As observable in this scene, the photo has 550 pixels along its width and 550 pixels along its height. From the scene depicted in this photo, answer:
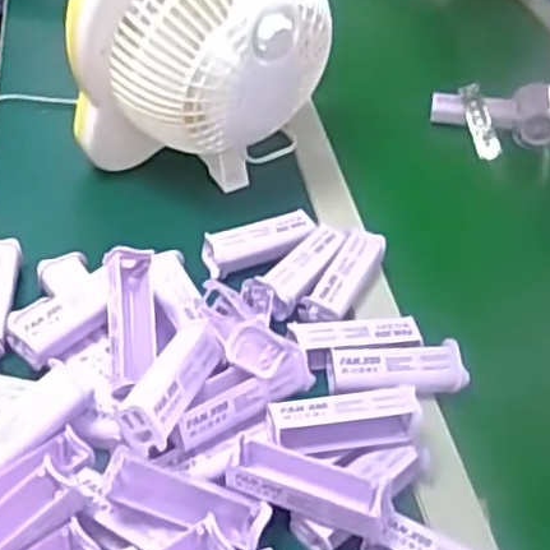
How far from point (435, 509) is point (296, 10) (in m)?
0.396

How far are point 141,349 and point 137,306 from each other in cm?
3.1

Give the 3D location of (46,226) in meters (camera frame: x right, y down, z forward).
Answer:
(-0.222, -0.049, 0.811)

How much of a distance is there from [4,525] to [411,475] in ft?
0.861

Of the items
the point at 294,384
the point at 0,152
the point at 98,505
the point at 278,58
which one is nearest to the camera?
the point at 98,505

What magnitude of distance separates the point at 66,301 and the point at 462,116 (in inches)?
20.49

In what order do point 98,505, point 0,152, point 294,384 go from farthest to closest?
point 0,152, point 294,384, point 98,505

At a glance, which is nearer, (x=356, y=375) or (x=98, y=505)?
(x=98, y=505)

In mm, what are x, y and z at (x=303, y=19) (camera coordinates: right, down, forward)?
(23, -212, 673)

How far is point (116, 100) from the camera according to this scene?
0.710 m

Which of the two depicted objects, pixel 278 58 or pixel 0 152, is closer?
pixel 278 58

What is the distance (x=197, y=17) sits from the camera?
0.649m

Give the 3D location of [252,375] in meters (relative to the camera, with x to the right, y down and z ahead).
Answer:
(-0.015, 0.065, 0.553)

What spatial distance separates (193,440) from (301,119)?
445 mm

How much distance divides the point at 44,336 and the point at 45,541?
145 mm

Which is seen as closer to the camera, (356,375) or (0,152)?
(356,375)

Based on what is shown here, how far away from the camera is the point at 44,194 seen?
82.4 centimetres

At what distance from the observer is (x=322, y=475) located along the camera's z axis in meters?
0.527

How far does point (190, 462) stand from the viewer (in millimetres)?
547

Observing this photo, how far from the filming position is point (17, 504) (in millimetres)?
492

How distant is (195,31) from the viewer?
64.9 cm

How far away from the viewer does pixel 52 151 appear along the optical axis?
83.6 cm

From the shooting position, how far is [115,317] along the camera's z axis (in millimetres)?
592
